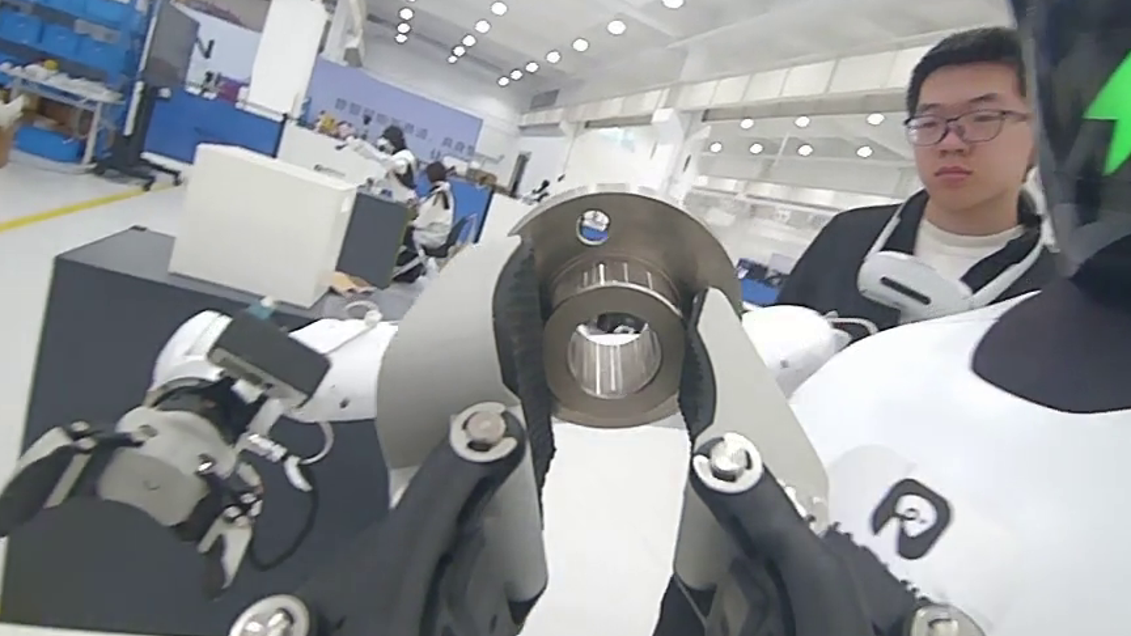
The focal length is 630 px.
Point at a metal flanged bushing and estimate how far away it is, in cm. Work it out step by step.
Position in the image: (625, 263)
Endpoints: (612, 185), (660, 417)
Size in pixels = sqrt((660 - 612)**2 + (417 - 185)**2) = 237 px
Actual size ~ 5.2 cm
Depth = focal length * actual size / size in pixels = 630 * 5.2 / 237 = 13.8 cm
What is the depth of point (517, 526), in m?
0.089
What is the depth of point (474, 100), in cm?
718.6
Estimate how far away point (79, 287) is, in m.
1.003
